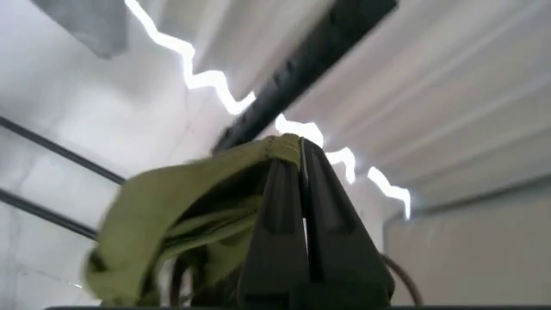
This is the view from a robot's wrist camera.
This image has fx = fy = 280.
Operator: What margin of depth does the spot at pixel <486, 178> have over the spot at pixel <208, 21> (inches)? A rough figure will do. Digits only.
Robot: 9
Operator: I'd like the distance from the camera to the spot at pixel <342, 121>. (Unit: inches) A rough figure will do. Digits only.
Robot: 42
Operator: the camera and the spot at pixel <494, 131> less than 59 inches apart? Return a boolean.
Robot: true
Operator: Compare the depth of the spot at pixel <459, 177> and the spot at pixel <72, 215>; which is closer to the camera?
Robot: spot at pixel <72, 215>
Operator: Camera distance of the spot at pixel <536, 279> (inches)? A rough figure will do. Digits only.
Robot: 31
